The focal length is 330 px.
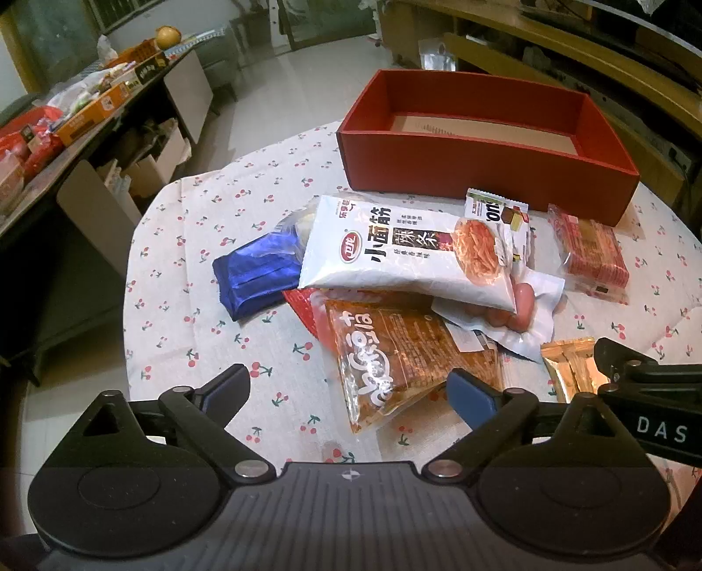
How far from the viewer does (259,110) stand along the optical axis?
1234mm

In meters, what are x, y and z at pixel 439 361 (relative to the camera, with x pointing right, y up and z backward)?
(0.048, -0.035, -0.172)

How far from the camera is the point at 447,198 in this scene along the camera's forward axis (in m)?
0.296

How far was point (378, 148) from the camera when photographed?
27.0 cm

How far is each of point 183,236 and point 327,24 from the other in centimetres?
255.8

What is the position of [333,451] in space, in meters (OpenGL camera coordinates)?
(-0.011, -0.098, -0.190)

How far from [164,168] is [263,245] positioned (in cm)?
65.4

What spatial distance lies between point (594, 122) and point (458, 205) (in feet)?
0.727

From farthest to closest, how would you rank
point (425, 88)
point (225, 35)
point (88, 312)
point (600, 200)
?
point (225, 35)
point (88, 312)
point (425, 88)
point (600, 200)

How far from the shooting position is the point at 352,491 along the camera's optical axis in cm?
5.3

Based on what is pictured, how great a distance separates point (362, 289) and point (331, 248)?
0.107ft

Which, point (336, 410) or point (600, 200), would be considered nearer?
point (336, 410)

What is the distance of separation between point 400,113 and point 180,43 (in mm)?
1580

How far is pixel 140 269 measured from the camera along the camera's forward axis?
0.980 ft

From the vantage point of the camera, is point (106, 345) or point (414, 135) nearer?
point (414, 135)

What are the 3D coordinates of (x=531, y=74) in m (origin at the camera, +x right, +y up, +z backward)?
(0.318, 0.391, -0.416)

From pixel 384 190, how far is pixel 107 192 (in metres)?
0.455

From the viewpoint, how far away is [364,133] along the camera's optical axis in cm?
26.2

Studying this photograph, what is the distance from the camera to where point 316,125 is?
1.030 meters

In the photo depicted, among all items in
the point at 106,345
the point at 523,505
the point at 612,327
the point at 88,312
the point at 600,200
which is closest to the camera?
the point at 523,505

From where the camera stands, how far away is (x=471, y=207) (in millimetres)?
256

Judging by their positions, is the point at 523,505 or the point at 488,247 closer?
the point at 523,505

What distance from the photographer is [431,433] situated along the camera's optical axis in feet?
0.612
